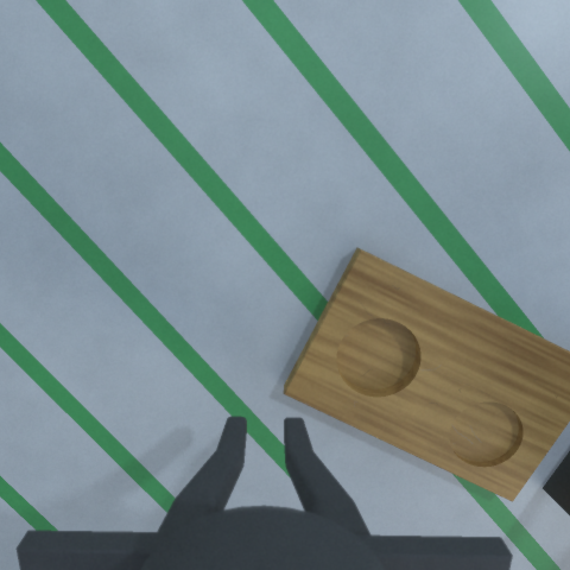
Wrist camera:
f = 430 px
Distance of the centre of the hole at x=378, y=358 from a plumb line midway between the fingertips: 5.0 cm
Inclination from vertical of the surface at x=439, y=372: 90°
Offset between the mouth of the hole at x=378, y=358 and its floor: 0.8 cm
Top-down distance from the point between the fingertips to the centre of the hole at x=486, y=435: 9.5 cm
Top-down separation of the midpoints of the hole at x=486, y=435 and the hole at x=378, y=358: 5.8 cm
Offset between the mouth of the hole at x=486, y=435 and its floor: 0.4 cm
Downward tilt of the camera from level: 78°
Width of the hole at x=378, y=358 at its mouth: 3.5 cm
